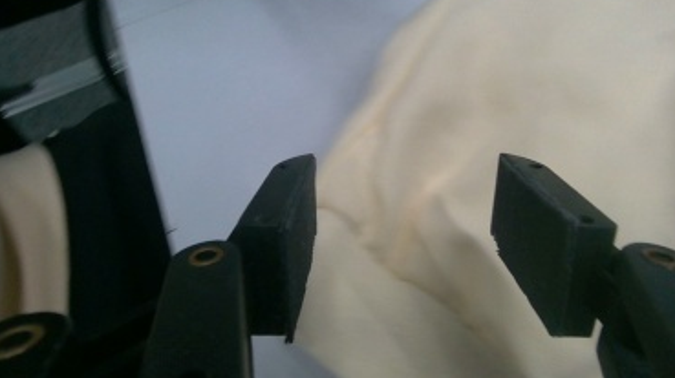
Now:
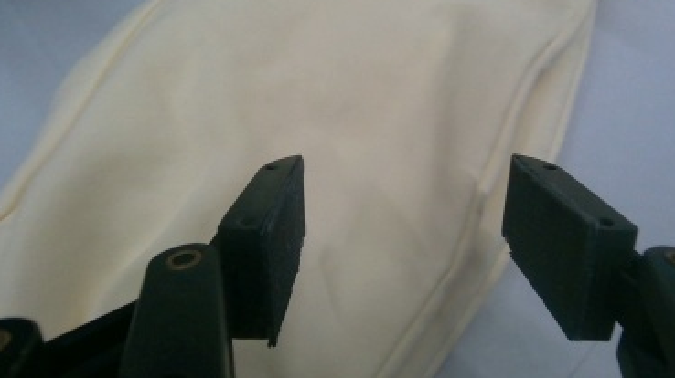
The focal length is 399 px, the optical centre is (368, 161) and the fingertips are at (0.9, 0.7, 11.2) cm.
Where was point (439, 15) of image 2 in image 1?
[674, 40]
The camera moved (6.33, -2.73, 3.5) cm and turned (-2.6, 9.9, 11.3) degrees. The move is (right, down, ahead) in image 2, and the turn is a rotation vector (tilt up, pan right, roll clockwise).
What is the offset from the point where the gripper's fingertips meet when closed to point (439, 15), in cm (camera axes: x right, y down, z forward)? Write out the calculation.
Match in image 1: (674, 40)
Lens distortion: small
With the camera's turn undone = (674, 40) rotated by (2.6, -9.9, -11.3) degrees = (553, -13)
Disparity in x = 553 - 439 = 114 px
Pixels from centre = 553 - 368 = 185 px
Depth = (focal length * move right - pixels from centre * move ahead) / disparity = (399 * 6.33 - 185 * 3.5) / 114 = (2525.67 - 647.5) / 114 = 1878.17 / 114 = 16.5 cm
Right of the camera = (x - centre x) * depth / focal length = (439 - 368) * 16.5 / 399 = 2.9 cm
Down from the camera = (y - centre y) * depth / focal length = (15 - 161) * 16.5 / 399 = -6.0 cm
Offset = (right, down, depth) - fingertips = (2.9, -6.0, 16.5) - (0.9, 0.7, 11.2) = (2.0, -6.7, 5.3) cm
Between the fingers? no
